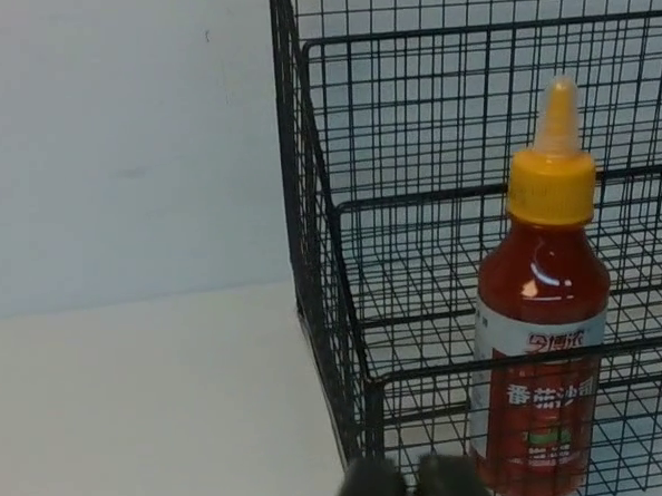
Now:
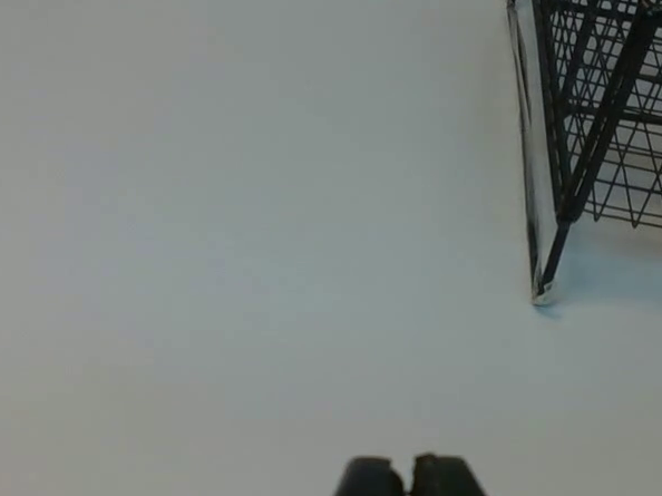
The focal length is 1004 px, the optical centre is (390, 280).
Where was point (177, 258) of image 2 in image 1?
out of view
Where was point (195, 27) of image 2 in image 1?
[36, 434]
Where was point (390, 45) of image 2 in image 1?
[209, 390]
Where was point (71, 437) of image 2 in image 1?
out of view
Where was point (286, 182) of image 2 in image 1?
out of view
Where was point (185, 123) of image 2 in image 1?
out of view
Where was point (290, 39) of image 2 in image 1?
[121, 416]
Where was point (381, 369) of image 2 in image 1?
out of view
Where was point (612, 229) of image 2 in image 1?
out of view
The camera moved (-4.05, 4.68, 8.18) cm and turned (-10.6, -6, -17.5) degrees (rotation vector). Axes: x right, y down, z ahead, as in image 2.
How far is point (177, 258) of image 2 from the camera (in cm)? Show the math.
In image 1: out of view, so can't triangulate
Depth ≈ 33.9 cm
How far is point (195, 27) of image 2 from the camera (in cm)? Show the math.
In image 1: (36, 434)
Lens distortion: small
Corrected for the turn = (36, 434) rotated by (10.6, 6, 17.5) degrees = (149, 154)
Shift in y = 154 − 27 = 127 px
Pixels from centre = 154 − 280 = -126 px
Depth = (focal length × move down − pixels from centre × move ahead) / shift = (1004 × 4.68 − (-126) × 8.18) / 127 = (4698.72 − (-1030.68)) / 127 = 5729.4 / 127 = 45.1 cm
